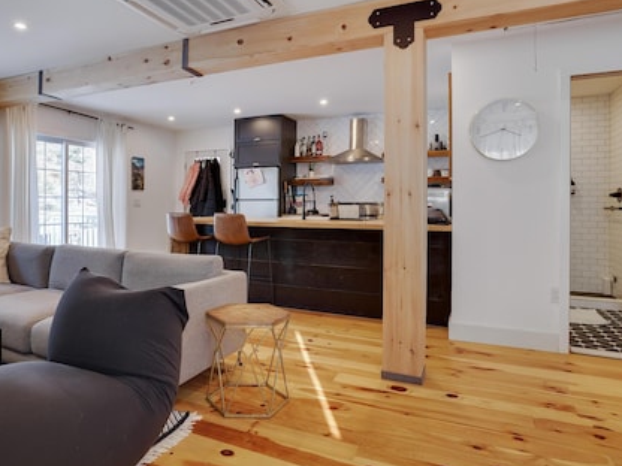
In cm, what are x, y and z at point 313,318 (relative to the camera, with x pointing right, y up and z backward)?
(-1, -85, -415)

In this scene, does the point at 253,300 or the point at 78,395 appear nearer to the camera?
the point at 78,395

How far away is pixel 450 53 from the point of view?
145 inches

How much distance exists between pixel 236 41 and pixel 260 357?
7.93 feet

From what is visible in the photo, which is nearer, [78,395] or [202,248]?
[78,395]

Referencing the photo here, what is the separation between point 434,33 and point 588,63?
4.56 ft

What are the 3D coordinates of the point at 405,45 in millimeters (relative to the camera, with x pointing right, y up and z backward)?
(591, 1203, -2583)

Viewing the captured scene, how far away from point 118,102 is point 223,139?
215 centimetres

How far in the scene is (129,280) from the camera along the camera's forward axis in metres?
2.85

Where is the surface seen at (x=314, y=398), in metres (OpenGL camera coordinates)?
(0.00, -0.96, -2.46)

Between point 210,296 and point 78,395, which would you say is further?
point 210,296

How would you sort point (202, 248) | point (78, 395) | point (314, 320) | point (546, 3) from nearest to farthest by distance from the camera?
point (78, 395)
point (546, 3)
point (314, 320)
point (202, 248)

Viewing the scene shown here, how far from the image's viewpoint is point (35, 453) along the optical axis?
1100 millimetres

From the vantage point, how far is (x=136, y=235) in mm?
6670

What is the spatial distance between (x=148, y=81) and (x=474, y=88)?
2.84m

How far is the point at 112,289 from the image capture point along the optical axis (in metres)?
1.77

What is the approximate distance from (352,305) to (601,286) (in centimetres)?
342

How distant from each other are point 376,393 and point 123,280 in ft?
6.21

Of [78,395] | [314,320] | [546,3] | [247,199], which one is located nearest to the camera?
[78,395]

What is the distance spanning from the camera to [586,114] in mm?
5596

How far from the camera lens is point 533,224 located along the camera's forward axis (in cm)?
340

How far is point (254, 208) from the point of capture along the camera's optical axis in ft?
21.5

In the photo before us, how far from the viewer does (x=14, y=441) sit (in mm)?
1076
